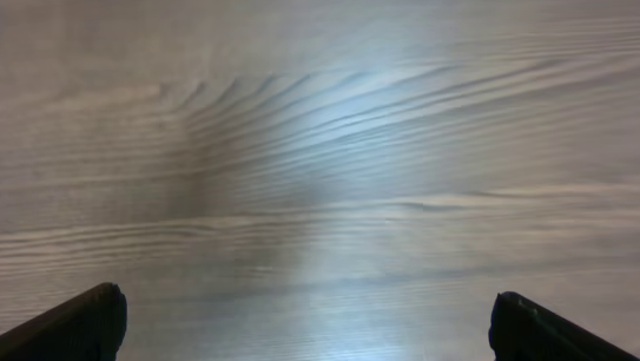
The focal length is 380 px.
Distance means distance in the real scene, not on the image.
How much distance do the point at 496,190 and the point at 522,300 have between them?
31.1cm

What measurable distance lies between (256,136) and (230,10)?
0.375 ft

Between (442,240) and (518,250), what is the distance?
7.8 cm

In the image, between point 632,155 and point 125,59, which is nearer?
point 125,59

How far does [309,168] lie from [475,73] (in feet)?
0.590

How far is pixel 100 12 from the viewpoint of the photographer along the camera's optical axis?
0.324m

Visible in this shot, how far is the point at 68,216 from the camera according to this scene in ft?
1.103

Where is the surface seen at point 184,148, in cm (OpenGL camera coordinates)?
(-12.2, 2.9, -34.1)

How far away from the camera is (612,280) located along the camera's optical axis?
0.391m

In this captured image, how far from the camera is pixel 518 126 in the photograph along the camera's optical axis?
0.368 metres

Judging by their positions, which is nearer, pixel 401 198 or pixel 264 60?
pixel 264 60

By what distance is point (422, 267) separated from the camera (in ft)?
1.219

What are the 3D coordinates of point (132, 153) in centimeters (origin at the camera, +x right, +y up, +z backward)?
(-16.8, 2.4, -33.7)

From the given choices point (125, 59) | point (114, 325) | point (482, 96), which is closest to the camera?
point (114, 325)

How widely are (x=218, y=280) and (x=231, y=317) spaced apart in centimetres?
3.8

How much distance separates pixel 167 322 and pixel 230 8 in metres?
0.291

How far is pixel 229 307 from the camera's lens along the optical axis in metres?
0.357

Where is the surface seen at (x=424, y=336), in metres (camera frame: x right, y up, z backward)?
(0.102, -0.152, -0.378)

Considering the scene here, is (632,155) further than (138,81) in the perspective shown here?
Yes

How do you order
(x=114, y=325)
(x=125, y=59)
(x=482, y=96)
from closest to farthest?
(x=114, y=325) → (x=125, y=59) → (x=482, y=96)

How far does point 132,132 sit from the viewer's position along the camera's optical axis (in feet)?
1.100

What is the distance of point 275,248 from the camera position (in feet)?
1.169

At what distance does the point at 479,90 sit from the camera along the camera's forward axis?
1.185 feet
